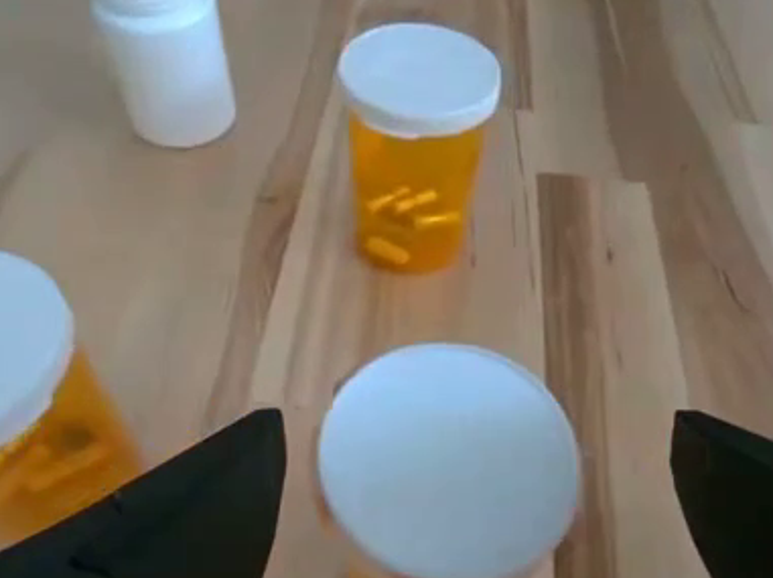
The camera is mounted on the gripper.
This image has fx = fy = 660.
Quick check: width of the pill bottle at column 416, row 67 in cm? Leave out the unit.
3.7
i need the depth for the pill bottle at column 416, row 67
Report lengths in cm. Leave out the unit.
18.2
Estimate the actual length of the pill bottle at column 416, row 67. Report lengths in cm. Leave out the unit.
7.5
